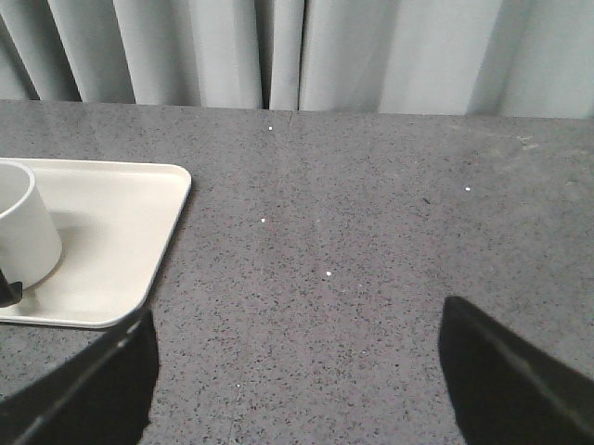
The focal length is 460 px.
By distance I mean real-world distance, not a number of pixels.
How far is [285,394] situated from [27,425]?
0.291 m

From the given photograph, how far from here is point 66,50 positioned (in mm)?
632

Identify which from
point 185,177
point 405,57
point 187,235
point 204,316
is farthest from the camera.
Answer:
point 405,57

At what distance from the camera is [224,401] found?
1.093 feet

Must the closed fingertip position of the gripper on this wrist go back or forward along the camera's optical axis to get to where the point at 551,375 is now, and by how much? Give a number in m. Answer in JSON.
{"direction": "back", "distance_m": 0.040}

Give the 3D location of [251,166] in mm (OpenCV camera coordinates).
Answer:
(-52, -55, 551)

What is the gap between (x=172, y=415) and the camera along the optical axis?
0.327 m

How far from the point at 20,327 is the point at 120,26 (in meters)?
0.402

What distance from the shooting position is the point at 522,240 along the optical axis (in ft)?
1.489

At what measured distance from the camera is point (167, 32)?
0.623 meters

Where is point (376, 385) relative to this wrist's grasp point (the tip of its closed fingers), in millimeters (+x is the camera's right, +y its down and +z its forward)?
(58, 97, 225)

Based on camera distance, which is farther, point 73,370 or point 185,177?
point 185,177

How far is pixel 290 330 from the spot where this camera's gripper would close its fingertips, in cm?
27.0

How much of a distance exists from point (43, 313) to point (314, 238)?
24.9cm

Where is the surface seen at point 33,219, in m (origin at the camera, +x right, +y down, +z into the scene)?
(-0.218, 0.006, 0.387)

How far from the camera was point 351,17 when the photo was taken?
22.56 inches

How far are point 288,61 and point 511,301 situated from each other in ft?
1.307

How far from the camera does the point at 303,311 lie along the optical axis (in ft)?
1.284

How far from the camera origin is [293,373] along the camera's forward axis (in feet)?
1.147

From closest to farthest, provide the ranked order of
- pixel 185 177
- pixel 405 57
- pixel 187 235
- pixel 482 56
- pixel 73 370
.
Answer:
pixel 73 370 < pixel 187 235 < pixel 185 177 < pixel 482 56 < pixel 405 57

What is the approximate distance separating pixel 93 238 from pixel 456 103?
19.43 inches

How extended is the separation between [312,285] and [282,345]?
0.218ft

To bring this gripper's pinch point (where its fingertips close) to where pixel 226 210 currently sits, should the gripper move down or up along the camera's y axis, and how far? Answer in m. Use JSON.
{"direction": "up", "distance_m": 0.033}

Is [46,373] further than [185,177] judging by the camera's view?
No

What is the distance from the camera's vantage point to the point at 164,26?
2.019 feet

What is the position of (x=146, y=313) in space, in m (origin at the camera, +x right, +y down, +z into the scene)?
(-0.035, 0.024, 0.108)

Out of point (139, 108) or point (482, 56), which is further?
point (139, 108)
